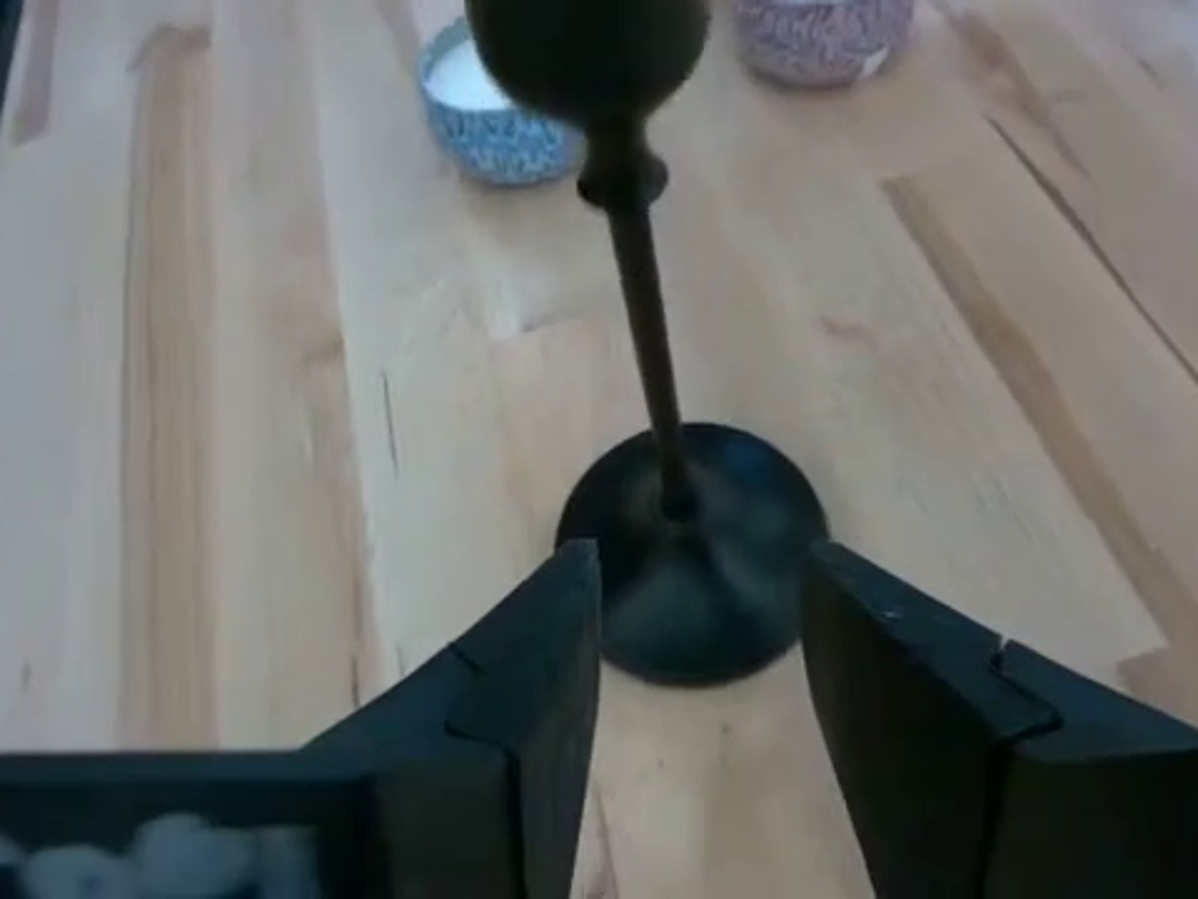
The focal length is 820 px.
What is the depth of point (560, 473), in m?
0.22
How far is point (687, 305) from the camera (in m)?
0.24
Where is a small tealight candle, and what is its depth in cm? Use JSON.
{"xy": [462, 88], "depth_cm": 25.9}
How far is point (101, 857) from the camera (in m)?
0.04
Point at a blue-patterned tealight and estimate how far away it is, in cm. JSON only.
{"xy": [502, 141], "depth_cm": 25.5}
